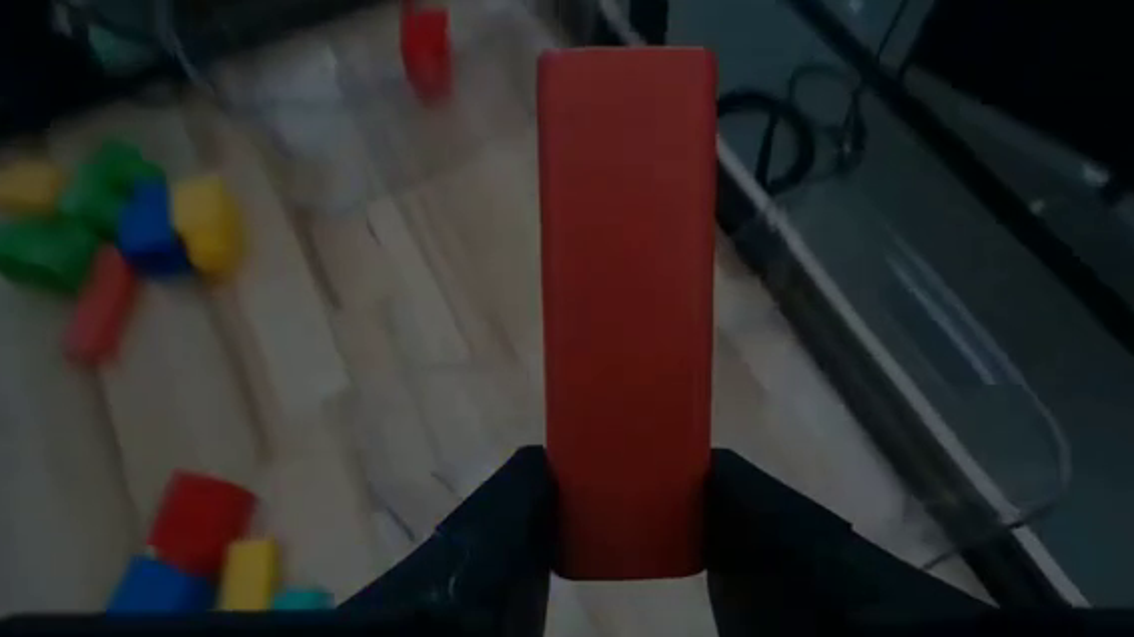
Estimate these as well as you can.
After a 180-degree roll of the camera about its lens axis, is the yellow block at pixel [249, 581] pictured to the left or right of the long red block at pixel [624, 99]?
right
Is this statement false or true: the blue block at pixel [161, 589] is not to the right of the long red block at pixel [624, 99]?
true
